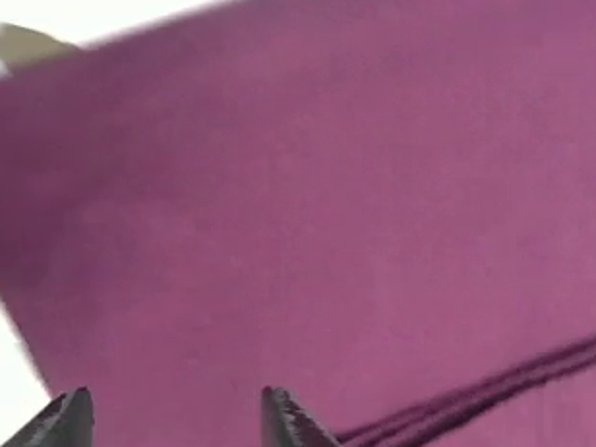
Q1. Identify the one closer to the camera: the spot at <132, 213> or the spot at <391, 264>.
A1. The spot at <132, 213>.

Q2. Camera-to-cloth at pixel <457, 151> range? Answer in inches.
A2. 8.3 inches.

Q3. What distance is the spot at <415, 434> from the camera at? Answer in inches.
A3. 10.1 inches.

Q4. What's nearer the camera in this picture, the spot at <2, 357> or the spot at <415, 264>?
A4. The spot at <2, 357>.

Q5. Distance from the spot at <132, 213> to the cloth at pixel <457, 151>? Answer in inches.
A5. 3.5 inches.

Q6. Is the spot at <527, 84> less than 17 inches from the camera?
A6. Yes.

